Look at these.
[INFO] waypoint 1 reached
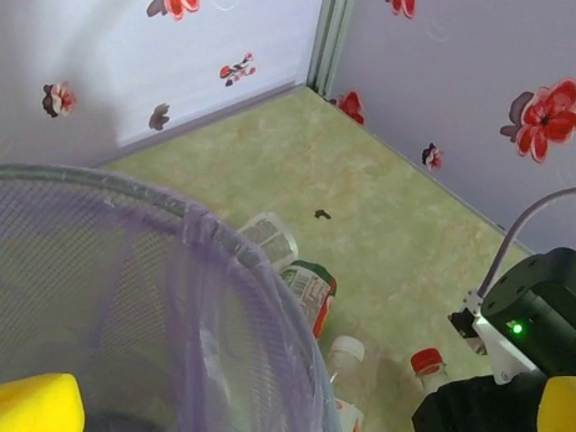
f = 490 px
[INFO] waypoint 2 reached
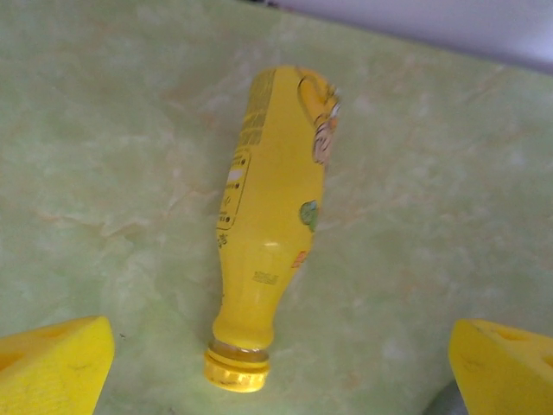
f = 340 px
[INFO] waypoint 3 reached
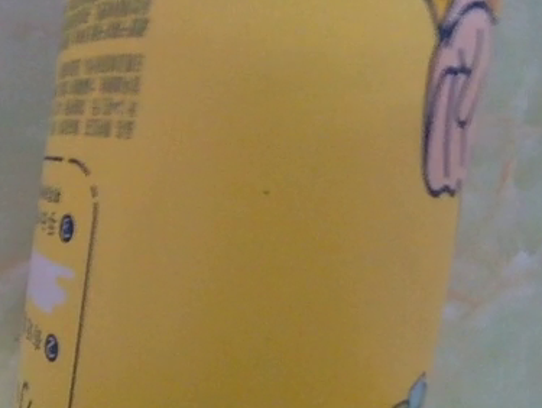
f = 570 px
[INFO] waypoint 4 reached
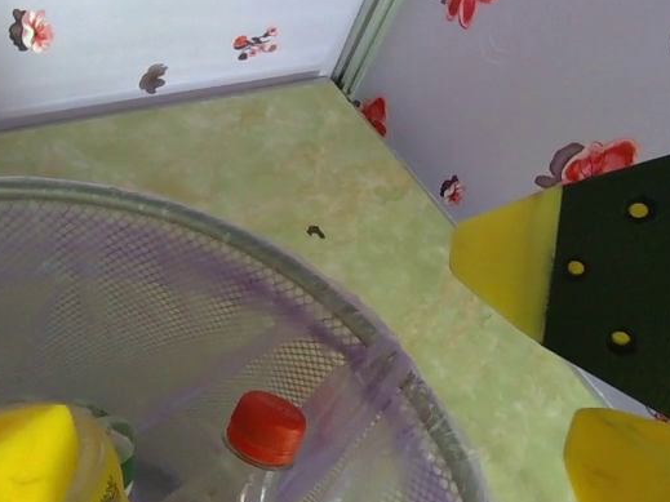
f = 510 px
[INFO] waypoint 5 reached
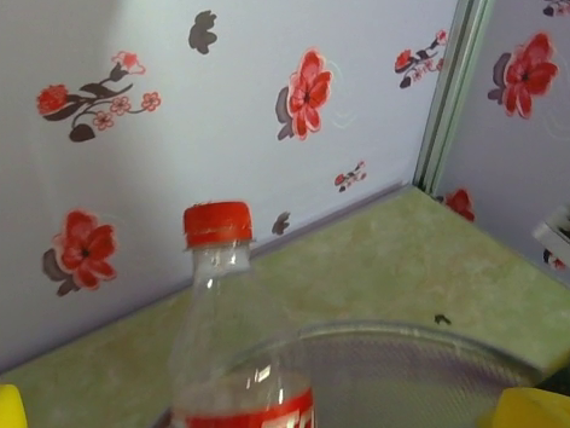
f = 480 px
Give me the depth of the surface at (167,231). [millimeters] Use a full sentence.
Relative to the camera, the surface at (167,231) sits at a depth of 594 millimeters.
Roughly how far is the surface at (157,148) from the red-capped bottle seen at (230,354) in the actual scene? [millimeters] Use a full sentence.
A string stretched from the surface at (157,148) to the red-capped bottle seen at (230,354) would measure 383 millimeters.
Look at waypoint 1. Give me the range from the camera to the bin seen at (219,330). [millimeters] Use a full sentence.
From the lens, the bin seen at (219,330) is about 241 millimeters away.
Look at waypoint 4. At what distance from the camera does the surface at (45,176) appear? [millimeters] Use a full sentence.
Looking through the camera, the surface at (45,176) is about 480 millimeters away.
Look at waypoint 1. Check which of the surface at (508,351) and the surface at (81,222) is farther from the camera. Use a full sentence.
Out of the surface at (508,351) and the surface at (81,222), the one further from the camera is the surface at (508,351).
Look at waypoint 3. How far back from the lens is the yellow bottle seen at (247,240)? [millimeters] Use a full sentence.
The camera depth at the yellow bottle seen at (247,240) is 66 millimeters.
